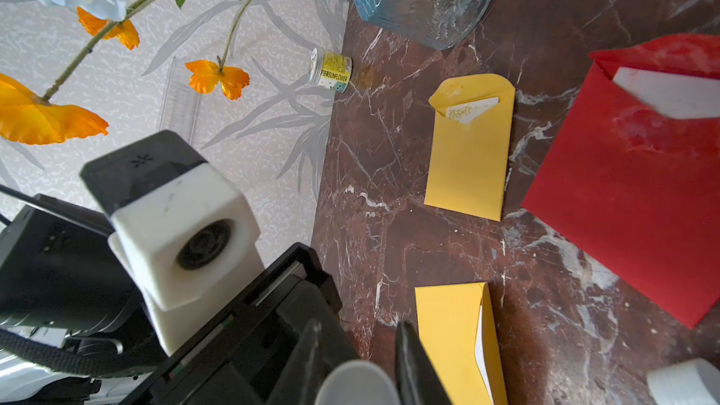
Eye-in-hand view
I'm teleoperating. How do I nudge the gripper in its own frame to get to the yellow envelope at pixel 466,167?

111 millimeters to the right; 46 millimeters down; 205 millimeters forward

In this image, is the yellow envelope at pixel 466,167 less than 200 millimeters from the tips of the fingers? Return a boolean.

False

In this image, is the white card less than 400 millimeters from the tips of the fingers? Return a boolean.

True

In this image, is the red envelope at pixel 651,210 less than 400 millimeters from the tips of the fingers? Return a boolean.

True

